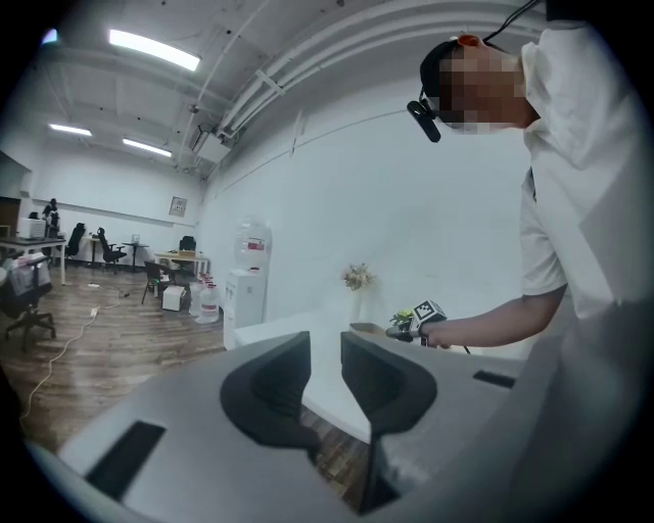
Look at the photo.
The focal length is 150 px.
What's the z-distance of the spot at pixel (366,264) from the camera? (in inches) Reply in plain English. The range from the camera to the spot at pixel (366,264) is 33.9 in.
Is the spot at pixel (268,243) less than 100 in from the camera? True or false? True
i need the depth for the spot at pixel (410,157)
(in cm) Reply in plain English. From the lens, the spot at pixel (410,157) is about 74.5 cm away.
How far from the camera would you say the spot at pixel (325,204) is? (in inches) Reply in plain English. The spot at pixel (325,204) has a depth from the camera of 42.7 in.
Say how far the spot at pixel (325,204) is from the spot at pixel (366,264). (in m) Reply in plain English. As the crow flies, the spot at pixel (325,204) to the spot at pixel (366,264) is 0.529 m.
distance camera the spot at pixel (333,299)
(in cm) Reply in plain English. From the viewpoint of this photo, the spot at pixel (333,299) is 96.2 cm away.
